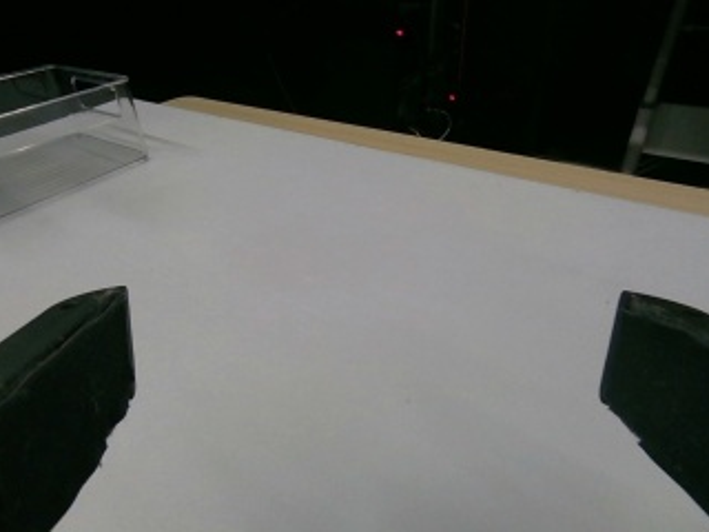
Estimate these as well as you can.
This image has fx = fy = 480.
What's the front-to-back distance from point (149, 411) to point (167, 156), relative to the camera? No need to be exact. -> 253 millimeters
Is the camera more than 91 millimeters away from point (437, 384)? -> yes
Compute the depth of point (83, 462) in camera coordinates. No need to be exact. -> 71 millimeters
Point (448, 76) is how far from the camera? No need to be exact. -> 1634 millimeters
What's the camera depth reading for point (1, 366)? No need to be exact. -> 58 millimeters
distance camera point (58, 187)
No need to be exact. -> 406 millimeters
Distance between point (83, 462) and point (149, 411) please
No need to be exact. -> 158 millimeters
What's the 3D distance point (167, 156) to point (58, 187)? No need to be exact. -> 105 millimeters
